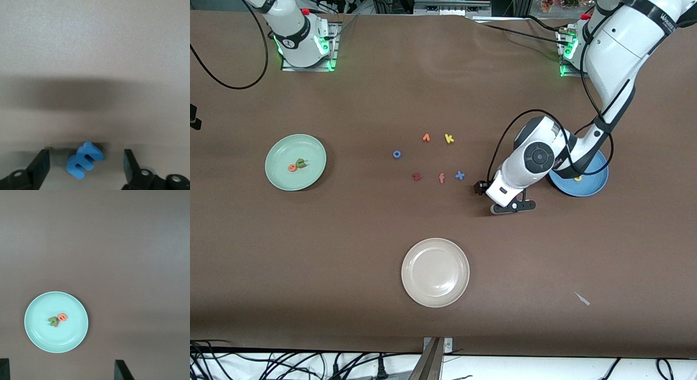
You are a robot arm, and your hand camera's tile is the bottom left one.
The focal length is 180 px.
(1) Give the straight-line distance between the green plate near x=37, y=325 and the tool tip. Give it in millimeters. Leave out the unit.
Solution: 429
